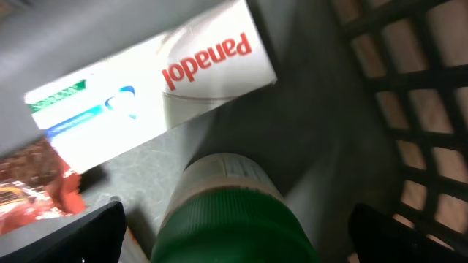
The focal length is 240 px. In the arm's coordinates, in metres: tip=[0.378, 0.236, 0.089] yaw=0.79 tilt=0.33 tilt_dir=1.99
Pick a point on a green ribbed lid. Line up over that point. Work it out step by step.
Green ribbed lid: at (232, 226)
Going straight down, the gripper lands at: (233, 215)
Error right in the picture ≈ -0.002 m
Error up in the picture ≈ 0.006 m (measured parallel to the ground, though from here the point appears below the landing spot)
Picture right, in the arm's axes = (cos(yaw), sin(yaw)) = (cos(0.79), sin(0.79)) = (0.704, 0.710)
Picture up, in the arm's axes = (-sin(yaw), cos(yaw)) = (-0.710, 0.704)
Move = error right × picture right + error up × picture up = -0.002 × (0.704, 0.710) + 0.006 × (-0.710, 0.704) = (-0.006, 0.003) m
New position = tip + move = (0.378, 0.236) + (-0.006, 0.003) = (0.372, 0.239) m
Length of the move = √((-0.006)² + 0.003²) = 0.007 m
Lined up before moving (within 0.02 m)? 0.007 < 0.02, so yes
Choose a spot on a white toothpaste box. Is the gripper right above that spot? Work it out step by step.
White toothpaste box: at (106, 108)
Going straight down, the gripper lands at: (233, 215)
Error right in the picture ≈ -0.060 m
Error up in the picture ≈ 0.041 m
Picture right, in the arm's axes = (cos(yaw), sin(yaw)) = (cos(0.79), sin(0.79)) = (0.704, 0.710)
Picture up, in the arm's axes = (-sin(yaw), cos(yaw)) = (-0.710, 0.704)
Move = error right × picture right + error up × picture up = -0.060 × (0.704, 0.710) + 0.041 × (-0.710, 0.704) = (-0.071, -0.014) m
New position = tip + move = (0.378, 0.236) + (-0.071, -0.014) = (0.307, 0.222) m
Length of the move = √((-0.071)² + (-0.014)²) = 0.072 m
Lined up (within 0.02 m)? 0.072 ≥ 0.02, so no
